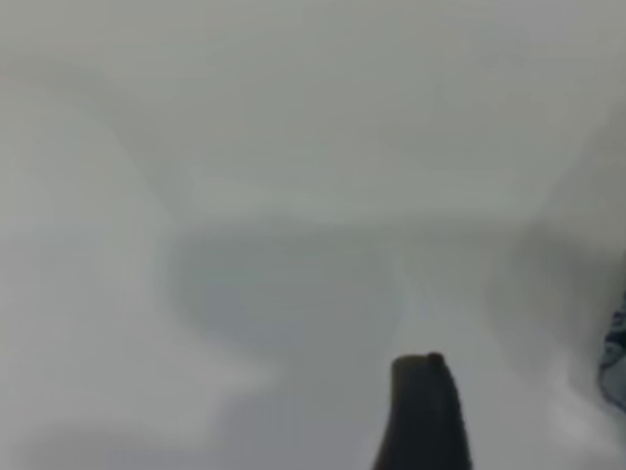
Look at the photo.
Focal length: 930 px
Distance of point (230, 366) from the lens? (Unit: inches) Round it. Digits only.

7

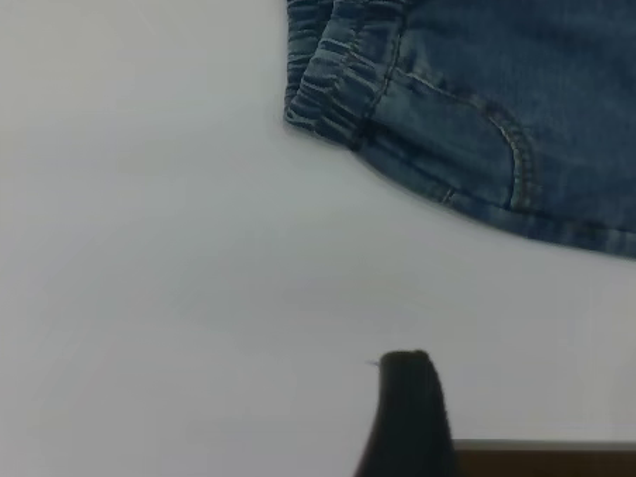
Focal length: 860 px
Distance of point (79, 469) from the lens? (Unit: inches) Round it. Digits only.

15

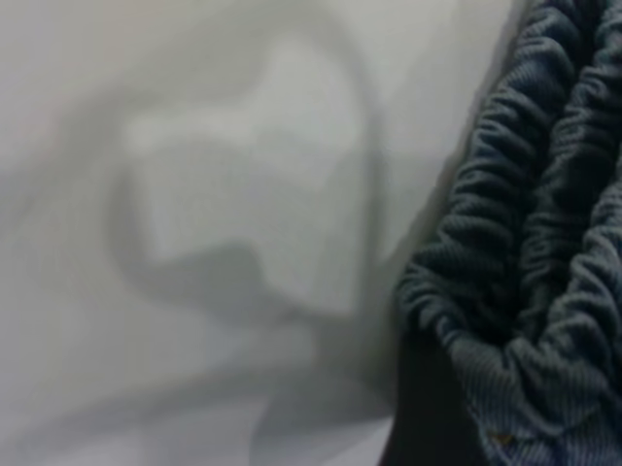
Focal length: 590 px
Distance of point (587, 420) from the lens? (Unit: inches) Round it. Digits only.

4

